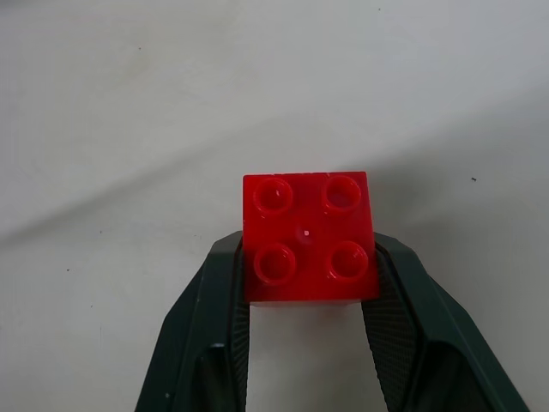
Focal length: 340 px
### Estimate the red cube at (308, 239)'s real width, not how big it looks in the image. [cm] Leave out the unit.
3.0

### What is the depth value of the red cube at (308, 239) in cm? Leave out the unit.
7.8

